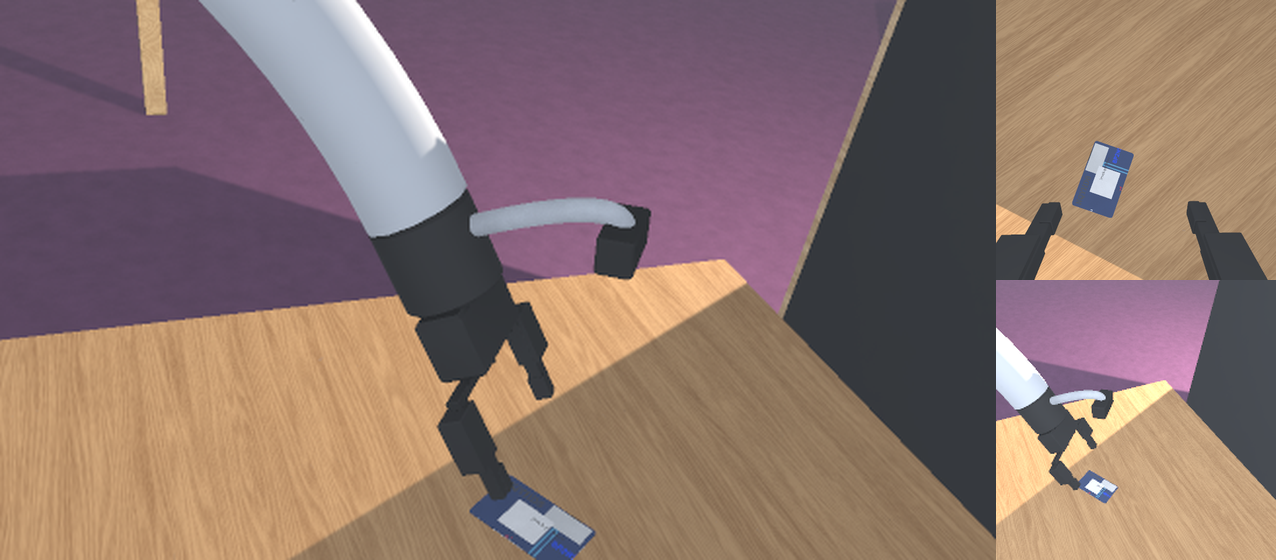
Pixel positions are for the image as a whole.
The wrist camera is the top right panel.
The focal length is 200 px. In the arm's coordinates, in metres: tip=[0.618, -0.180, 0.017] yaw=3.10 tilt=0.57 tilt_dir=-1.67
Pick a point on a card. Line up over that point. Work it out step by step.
Card: at (1103, 179)
Spot straight below the gripper: (1125, 189)
Error right in the picture ≈ -0.029 m
Error up in the picture ≈ 0.014 m
Picture right, in the arm's axes = (cos(yaw), sin(yaw)) = (cos(3.10), sin(3.10)) = (-0.999, 0.042)
Picture up, in the arm's axes = (-sin(yaw), cos(yaw)) = (-0.042, -0.999)
Move = error right * picture right + error up * picture up = -0.029 * (-0.999, 0.042) + 0.014 * (-0.042, -0.999) = (0.028, -0.015) m
Goal = tip + move = (0.618, -0.180) + (0.028, -0.015) = (0.646, -0.195) m
Length of the move = sqrt(0.028^2 + (-0.015)^2) = 0.032 m
Lined up to begin with (within 0.02 m)? 0.032 >= 0.02, so no
